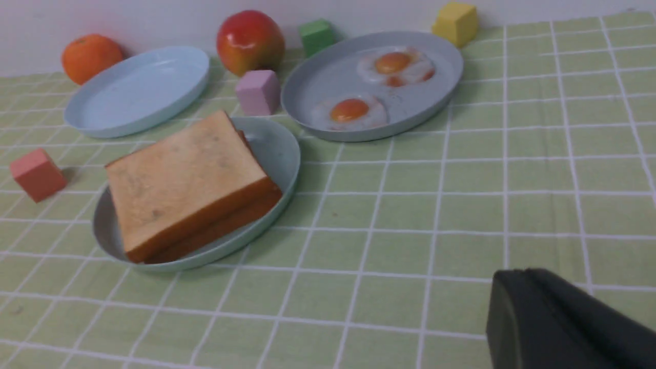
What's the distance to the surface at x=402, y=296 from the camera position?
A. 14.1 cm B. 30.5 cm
B
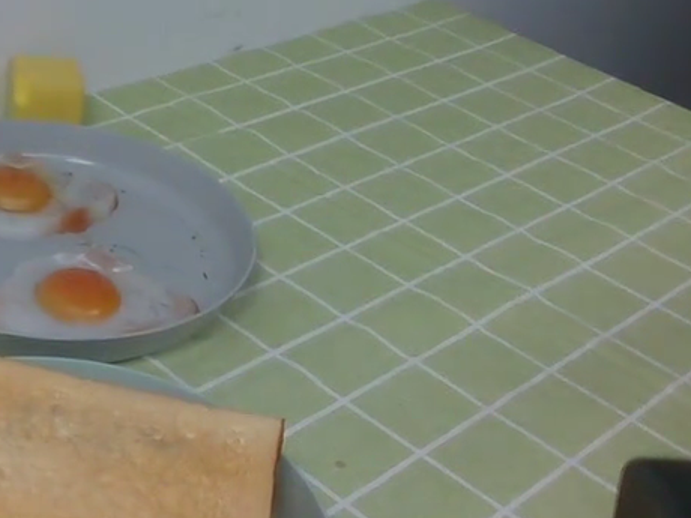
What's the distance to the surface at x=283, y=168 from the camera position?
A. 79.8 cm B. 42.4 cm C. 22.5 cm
A
